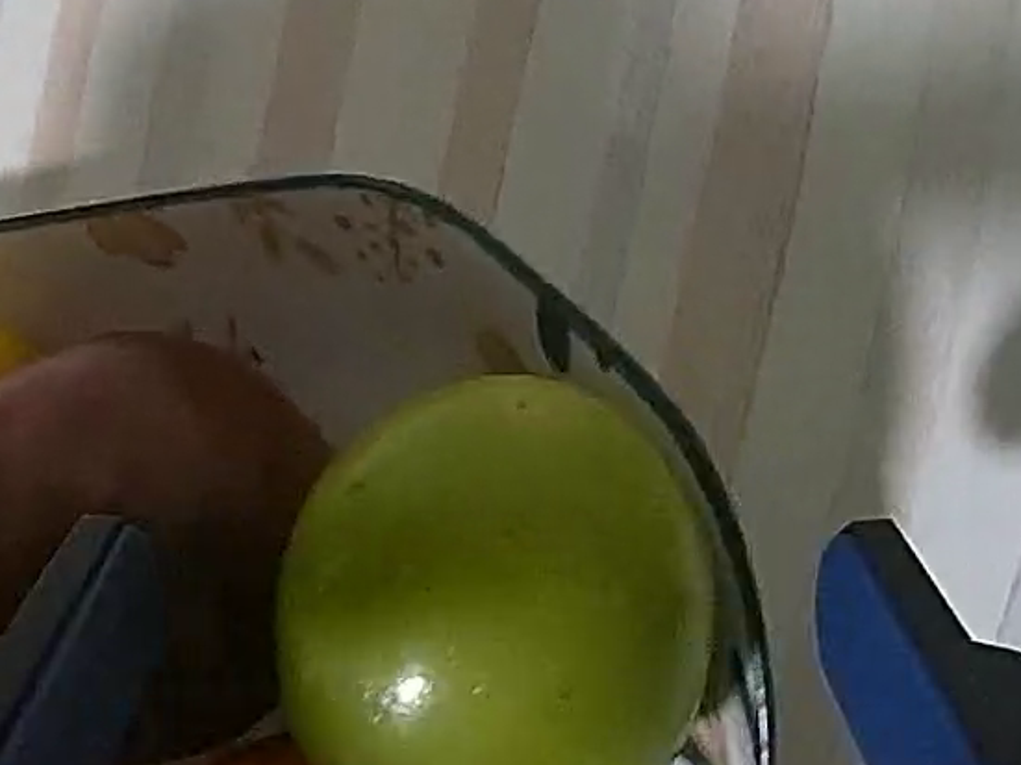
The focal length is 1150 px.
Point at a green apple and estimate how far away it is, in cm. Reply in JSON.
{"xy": [493, 623], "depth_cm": 11.1}
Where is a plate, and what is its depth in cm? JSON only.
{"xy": [749, 760], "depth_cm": 13.3}
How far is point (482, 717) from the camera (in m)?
0.113
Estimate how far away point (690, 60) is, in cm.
17.1
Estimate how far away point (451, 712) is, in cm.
11.3
